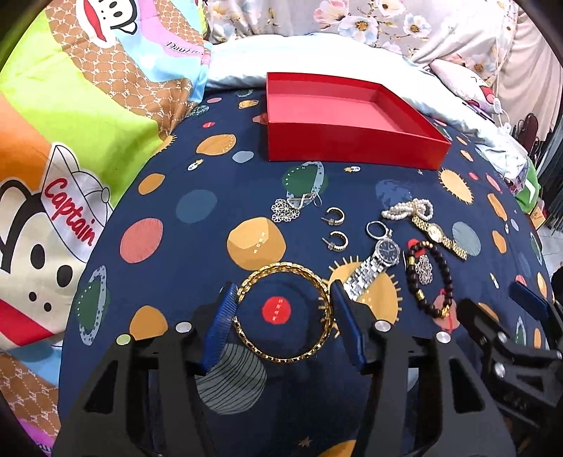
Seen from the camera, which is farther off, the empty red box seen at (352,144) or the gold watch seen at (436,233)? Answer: empty red box
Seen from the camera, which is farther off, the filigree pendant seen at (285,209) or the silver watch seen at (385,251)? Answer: filigree pendant
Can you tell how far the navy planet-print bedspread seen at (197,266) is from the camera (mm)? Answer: 154
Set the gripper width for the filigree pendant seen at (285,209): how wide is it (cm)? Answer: 2.5
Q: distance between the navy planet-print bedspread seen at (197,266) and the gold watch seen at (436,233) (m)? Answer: 0.220
